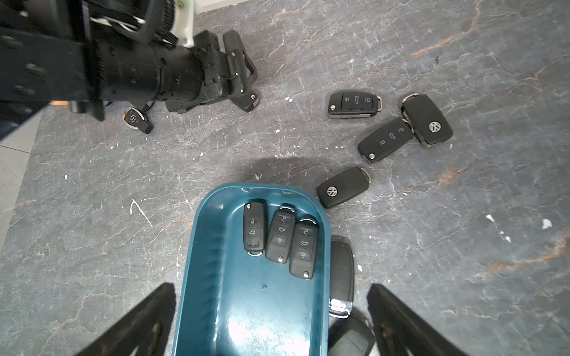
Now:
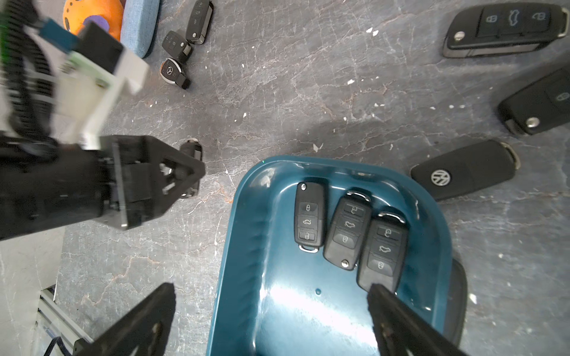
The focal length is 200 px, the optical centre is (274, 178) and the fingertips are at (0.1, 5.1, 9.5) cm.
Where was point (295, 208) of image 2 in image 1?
[243, 223]
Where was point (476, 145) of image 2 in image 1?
[349, 170]
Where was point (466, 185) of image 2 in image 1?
[345, 194]
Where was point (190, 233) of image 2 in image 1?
[152, 260]
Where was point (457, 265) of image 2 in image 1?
[347, 247]
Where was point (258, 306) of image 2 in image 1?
[217, 312]
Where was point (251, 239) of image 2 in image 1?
[209, 252]
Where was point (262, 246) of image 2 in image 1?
[219, 258]
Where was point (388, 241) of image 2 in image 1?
[306, 237]
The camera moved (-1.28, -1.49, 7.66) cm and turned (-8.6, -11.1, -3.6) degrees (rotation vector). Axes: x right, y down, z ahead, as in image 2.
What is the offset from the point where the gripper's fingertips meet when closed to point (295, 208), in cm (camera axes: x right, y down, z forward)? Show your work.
Match in image 1: (243, 223)
Lens distortion: small, but non-square pixels can throw off triangulation
Depth by eye ≈ 21.4 cm
Right of the camera ≈ 2.3 cm
Down from the camera ≈ 3.0 cm
From the fingertips = (right, down, depth) - fingertips = (2.3, 3.0, 21.4) - (0.1, 5.1, 9.5) = (2.2, -2.1, 11.9) cm
Between the fingers? no
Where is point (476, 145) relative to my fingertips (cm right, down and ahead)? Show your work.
Match in image 1: (349, 170)
Lens distortion: small
With the camera's turn undone = (349, 170) rotated by (8.6, 11.1, 3.6) degrees = (401, 144)
Parallax in x = 401 - 476 = -75 px
Pixels from centre = 401 - 274 = 127 px
Depth = (focal length * move right - pixels from centre * move ahead) / parallax = (200 * (-1.28) - 127 * 7.66) / (-75) = (-256 - 972.82) / (-75) = -1228.82 / (-75) = 16.4 cm
Right of the camera ≈ 16.7 cm
Down from the camera ≈ -2.5 cm
From the fingertips = (right, down, depth) - fingertips = (16.7, -2.5, 16.4) - (0.1, 5.1, 9.5) = (16.6, -7.6, 6.9) cm
Between the fingers? no
